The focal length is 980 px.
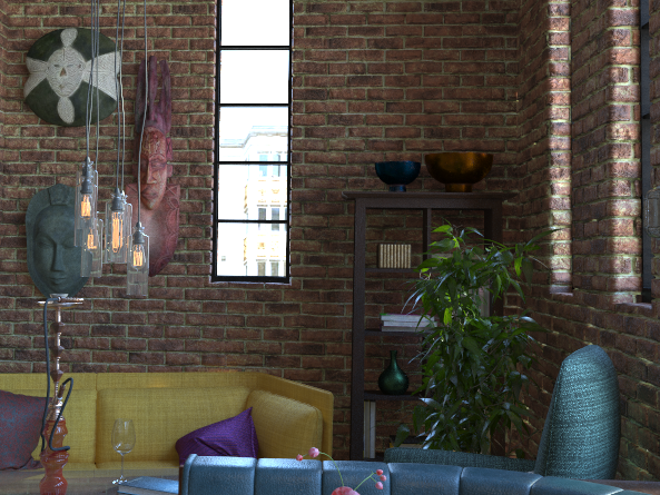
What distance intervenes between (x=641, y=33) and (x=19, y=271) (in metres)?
3.25

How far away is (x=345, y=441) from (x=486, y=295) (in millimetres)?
1037

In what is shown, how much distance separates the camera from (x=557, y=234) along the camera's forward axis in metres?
4.40

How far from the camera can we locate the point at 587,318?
3.76 metres

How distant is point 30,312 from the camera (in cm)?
505

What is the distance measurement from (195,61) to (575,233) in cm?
222

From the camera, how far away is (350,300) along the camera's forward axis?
5.07m

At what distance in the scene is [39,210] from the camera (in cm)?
498

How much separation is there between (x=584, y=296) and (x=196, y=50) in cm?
242

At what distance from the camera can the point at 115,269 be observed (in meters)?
5.06

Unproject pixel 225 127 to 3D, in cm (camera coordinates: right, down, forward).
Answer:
(-56, -64, 520)

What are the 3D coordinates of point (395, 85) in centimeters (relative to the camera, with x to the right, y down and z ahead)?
(33, -84, 508)

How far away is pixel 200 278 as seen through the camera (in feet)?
16.6

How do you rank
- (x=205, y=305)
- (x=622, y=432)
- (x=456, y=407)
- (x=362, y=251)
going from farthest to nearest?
(x=205, y=305), (x=362, y=251), (x=456, y=407), (x=622, y=432)

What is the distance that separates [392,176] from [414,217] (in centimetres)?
43

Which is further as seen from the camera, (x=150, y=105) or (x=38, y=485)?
(x=150, y=105)

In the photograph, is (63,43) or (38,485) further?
(63,43)

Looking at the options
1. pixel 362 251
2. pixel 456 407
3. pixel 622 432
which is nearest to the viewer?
pixel 622 432

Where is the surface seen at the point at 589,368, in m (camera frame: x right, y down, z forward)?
(0.72, 0.34, 2.85)

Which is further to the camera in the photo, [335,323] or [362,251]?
[335,323]

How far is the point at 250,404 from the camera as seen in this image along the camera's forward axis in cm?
481

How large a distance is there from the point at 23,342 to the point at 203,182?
4.13 ft

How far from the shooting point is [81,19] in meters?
5.07
